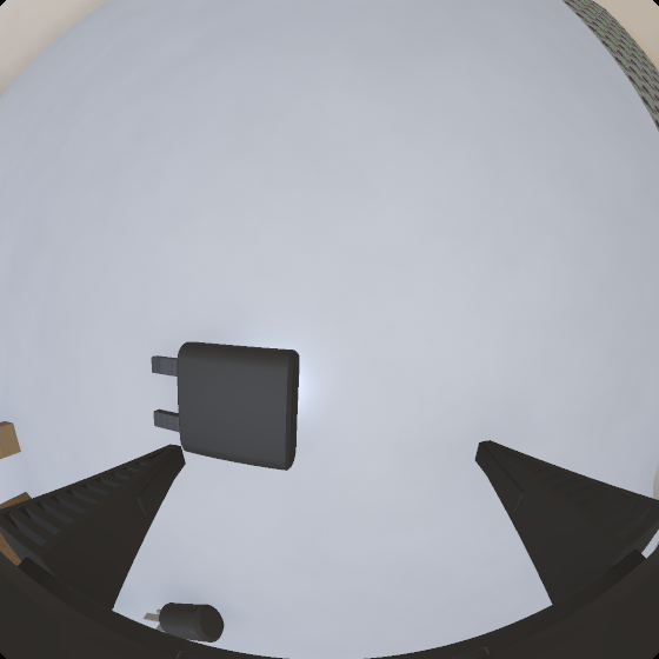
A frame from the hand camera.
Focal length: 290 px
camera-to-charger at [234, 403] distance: 8.7 centimetres
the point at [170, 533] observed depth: 10.6 centimetres
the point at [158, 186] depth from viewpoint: 10.5 centimetres
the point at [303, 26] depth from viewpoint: 10.1 centimetres
